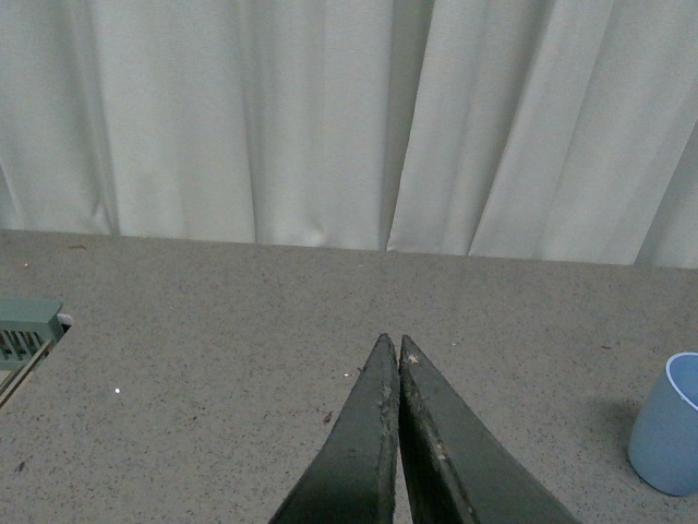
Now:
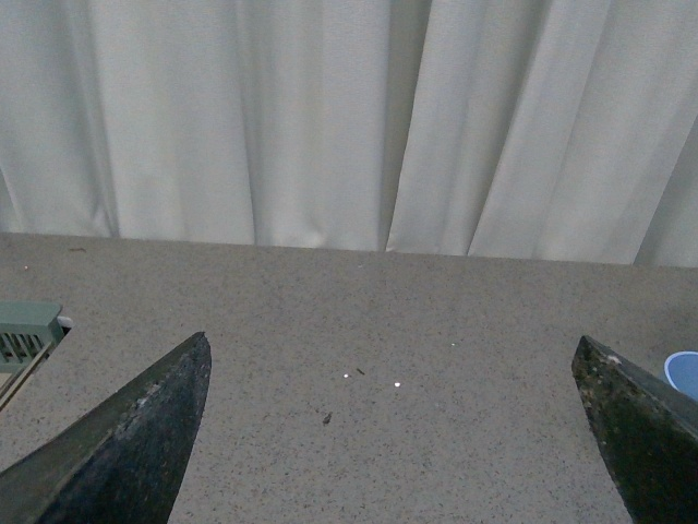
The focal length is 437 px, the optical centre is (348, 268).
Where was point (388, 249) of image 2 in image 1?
[389, 248]
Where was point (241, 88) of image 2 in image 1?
[243, 87]
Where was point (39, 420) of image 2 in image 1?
[39, 418]
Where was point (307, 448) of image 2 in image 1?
[307, 446]
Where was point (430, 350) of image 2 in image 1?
[430, 350]
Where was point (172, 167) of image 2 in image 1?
[173, 165]
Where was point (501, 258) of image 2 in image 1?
[501, 258]
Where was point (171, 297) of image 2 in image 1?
[172, 295]
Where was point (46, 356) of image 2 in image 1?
[45, 353]
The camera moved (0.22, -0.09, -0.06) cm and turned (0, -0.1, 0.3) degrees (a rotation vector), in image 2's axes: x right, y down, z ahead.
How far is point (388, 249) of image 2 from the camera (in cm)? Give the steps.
Match in image 1: (389, 248)
Lens distortion: small
With the camera's turn undone = (389, 248) rotated by (0, 0.1, -0.3) degrees = (390, 248)
Parallax in x = 390 - 388 = 2 px, too small to triangulate
Depth by eye ≈ 66.6 cm
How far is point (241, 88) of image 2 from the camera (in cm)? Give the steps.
Match in image 1: (243, 87)
Lens distortion: small
With the camera's turn undone = (243, 87) rotated by (0, 0.1, -0.3) degrees = (243, 88)
Parallax in x = 243 - 241 = 2 px, too small to triangulate
Depth by eye ≈ 54.3 cm
